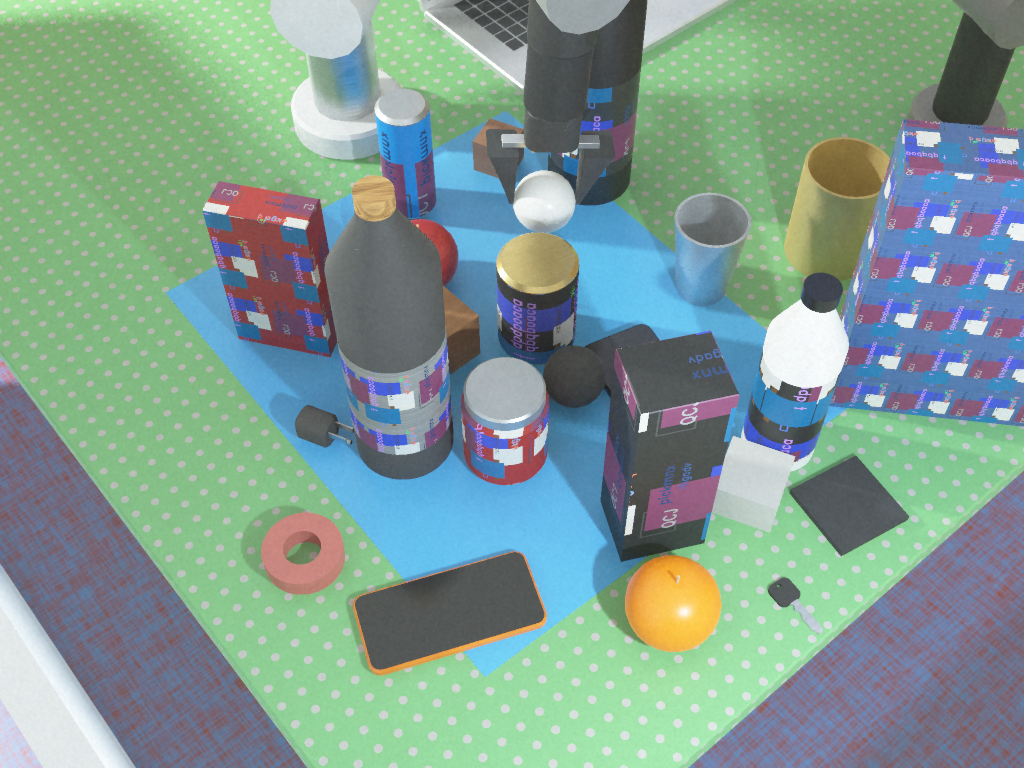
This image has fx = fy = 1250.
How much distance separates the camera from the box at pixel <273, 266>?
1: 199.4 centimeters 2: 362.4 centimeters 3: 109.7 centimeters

3: 109.7 centimeters

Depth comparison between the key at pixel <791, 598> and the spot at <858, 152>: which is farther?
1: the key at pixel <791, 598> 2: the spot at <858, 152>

2: the spot at <858, 152>

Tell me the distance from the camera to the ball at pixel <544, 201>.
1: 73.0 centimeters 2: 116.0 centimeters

2: 116.0 centimeters

